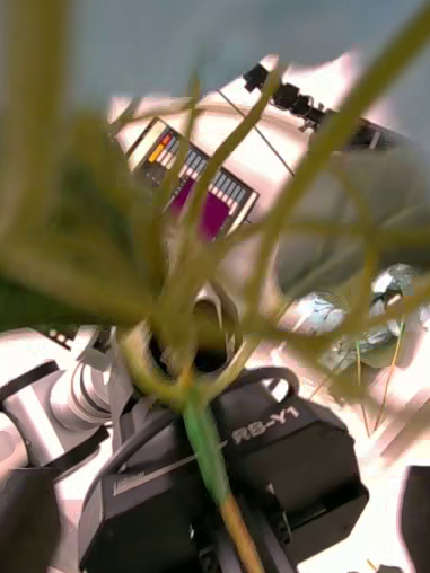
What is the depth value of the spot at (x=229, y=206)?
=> 85.3 in.
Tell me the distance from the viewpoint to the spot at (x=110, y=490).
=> 7.2 in.
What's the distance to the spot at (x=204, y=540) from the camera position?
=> 7.3 in.
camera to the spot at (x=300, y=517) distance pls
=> 7.8 in.
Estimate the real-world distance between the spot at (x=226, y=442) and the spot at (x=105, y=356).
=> 5.3 in.
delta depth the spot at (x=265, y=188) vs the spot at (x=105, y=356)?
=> 74.3 in.
